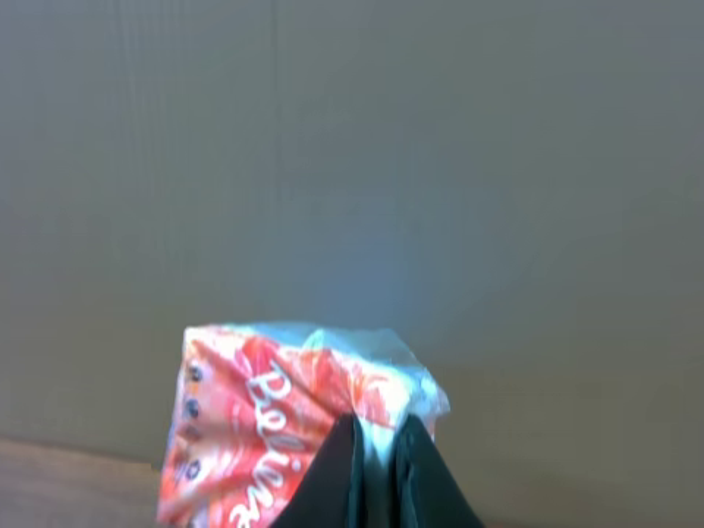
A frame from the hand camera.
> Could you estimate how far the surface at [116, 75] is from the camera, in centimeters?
26.9 centimeters.
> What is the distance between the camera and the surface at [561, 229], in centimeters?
23.5 centimeters.
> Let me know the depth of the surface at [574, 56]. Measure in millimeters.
208 millimeters.
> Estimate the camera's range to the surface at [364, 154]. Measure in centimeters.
24.8 centimeters.
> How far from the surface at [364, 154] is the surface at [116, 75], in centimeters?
14.6 centimeters.
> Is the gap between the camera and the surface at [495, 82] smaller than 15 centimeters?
No.
